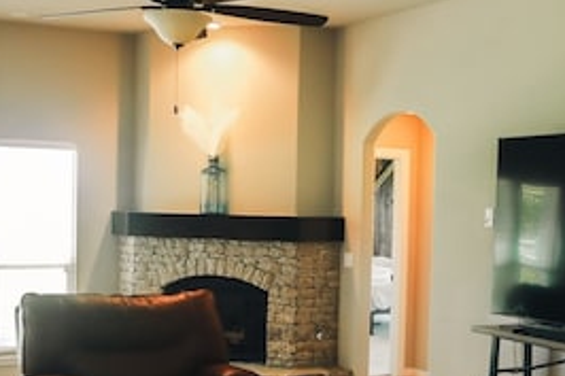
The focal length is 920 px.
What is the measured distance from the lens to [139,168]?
7.95 meters

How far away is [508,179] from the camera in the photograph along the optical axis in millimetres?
5224

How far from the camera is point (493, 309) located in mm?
5272

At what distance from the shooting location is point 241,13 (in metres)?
4.40

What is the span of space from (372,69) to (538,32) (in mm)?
1714

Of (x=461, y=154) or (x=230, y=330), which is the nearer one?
(x=461, y=154)

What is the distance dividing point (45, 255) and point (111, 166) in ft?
3.07

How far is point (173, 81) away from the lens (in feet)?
25.1

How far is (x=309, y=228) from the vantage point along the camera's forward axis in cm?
700

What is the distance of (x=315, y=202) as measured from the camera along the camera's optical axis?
730cm

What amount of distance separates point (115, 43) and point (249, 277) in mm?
2377

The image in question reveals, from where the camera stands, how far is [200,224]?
23.9 ft

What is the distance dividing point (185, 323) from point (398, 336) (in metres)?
3.35

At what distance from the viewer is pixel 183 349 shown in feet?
17.5

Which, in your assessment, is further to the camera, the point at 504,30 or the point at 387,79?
the point at 387,79

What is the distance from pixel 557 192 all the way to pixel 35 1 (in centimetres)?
388

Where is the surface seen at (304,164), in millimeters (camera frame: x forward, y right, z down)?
(7231, 178, -179)

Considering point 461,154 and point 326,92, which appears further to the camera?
point 326,92

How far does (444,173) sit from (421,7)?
3.85 ft

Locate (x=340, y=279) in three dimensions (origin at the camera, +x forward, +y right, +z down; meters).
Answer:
(7.21, 0.46, 0.72)

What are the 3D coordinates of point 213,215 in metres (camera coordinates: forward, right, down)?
(7.29, -0.54, 0.22)
